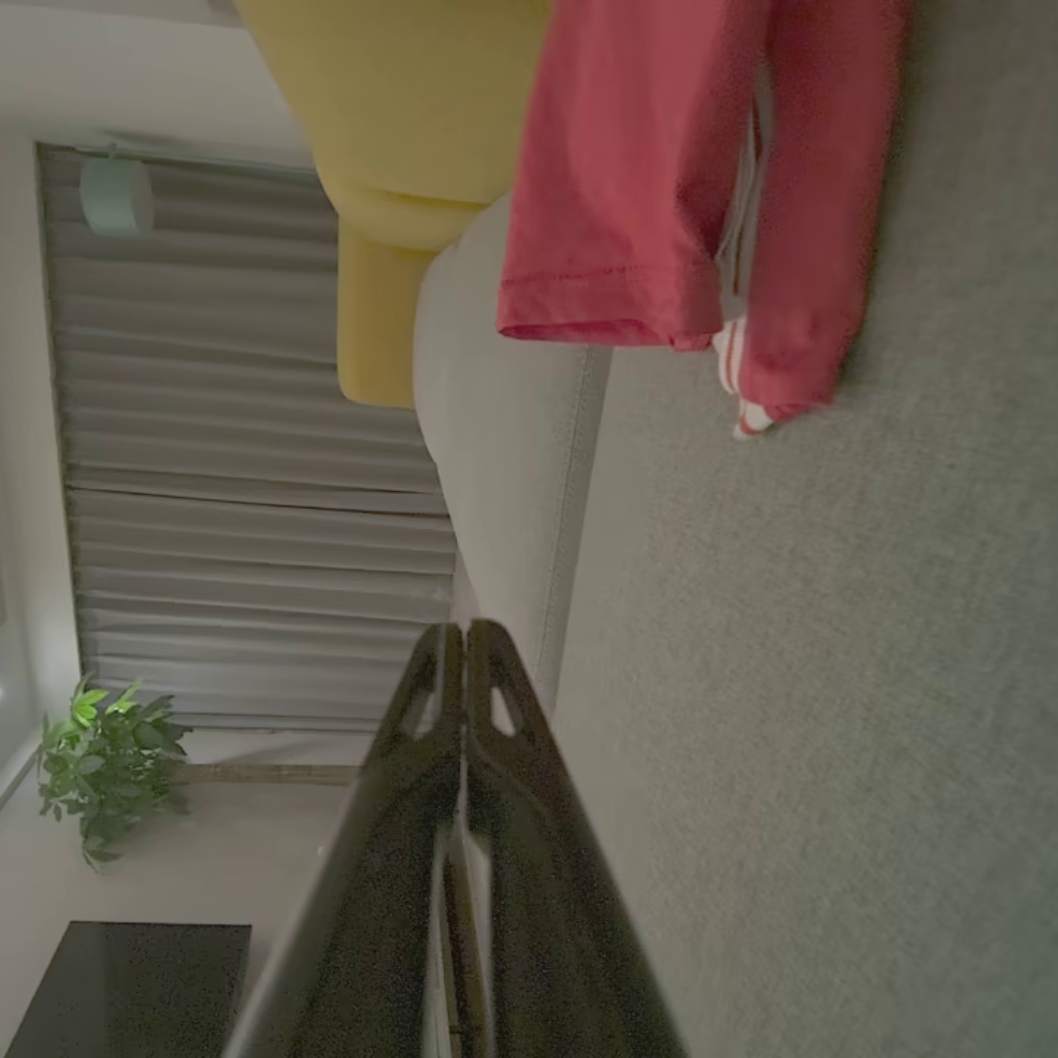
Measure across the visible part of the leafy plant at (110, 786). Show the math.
Real size ≈ 71.3 cm
Endpoints: (108, 862), (114, 702)
Apparent size = √((114 - 108)² + (862 - 702)²) = 160 px
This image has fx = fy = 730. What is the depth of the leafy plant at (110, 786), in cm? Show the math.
Distance = focal length × real size / apparent size = 730 × 71.3 / 160 = 325.3 cm
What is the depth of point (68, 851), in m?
3.21
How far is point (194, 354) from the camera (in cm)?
347.5
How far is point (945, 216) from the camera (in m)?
0.15
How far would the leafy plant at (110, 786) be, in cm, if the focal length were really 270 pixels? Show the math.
Distance = focal length × real size / apparent size = 270 × 71.3 / 160 = 120.3 cm
